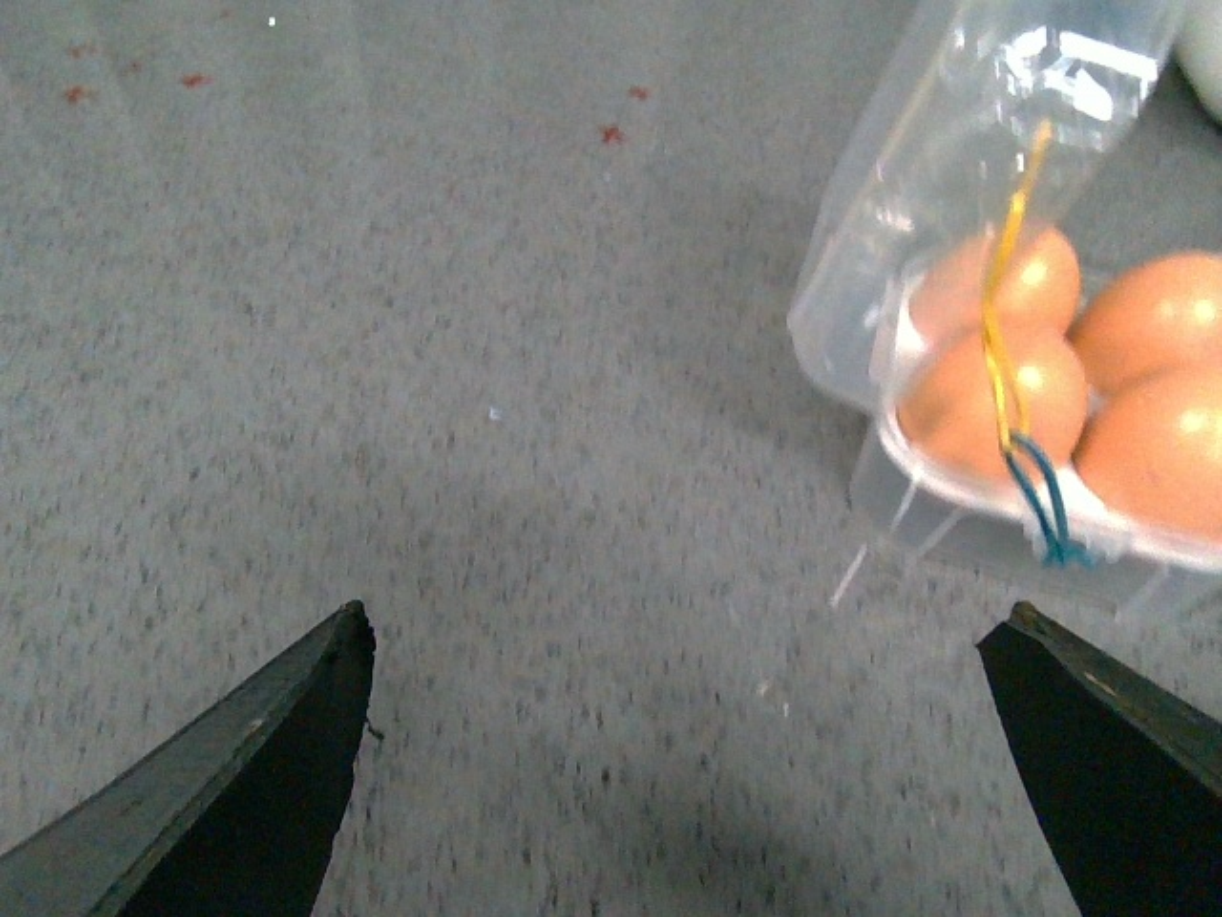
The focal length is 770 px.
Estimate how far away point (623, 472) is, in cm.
22.4
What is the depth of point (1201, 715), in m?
0.077
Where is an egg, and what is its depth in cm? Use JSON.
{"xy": [1148, 457], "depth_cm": 17.5}
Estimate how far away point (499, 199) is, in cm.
31.6
